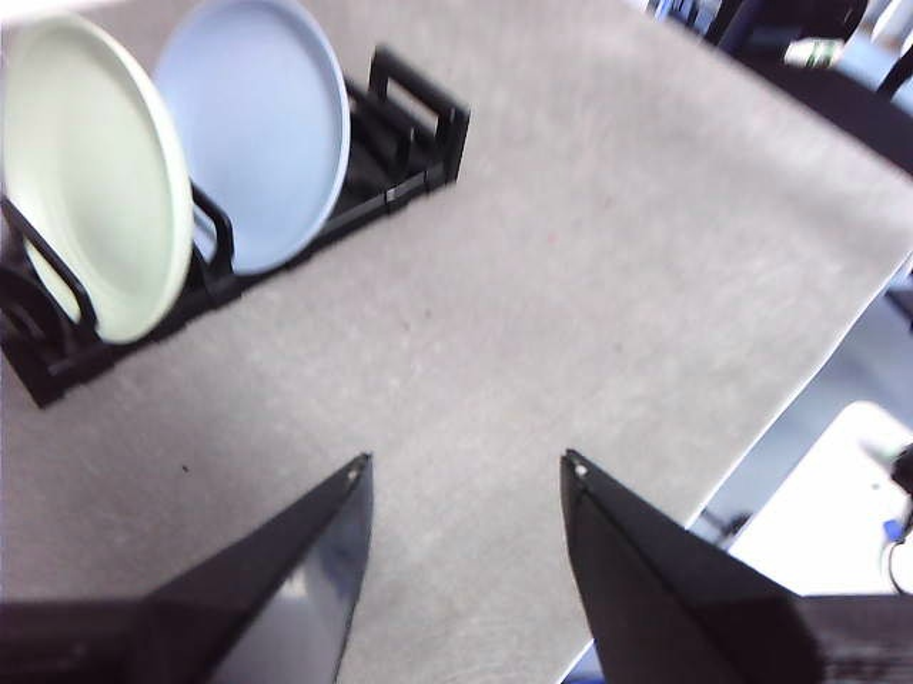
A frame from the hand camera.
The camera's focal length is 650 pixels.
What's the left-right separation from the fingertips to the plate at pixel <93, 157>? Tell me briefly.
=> Something like 25 cm to the left.
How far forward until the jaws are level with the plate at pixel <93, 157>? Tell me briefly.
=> 34 cm or so.
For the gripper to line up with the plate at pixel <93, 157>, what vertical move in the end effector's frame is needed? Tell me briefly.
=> Approximately 4 cm up.
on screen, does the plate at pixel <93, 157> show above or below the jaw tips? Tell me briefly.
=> In the image, the plate at pixel <93, 157> is above the jaw tips.
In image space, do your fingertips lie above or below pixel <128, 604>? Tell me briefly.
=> In the picture, the fingertips are above pixel <128, 604>.
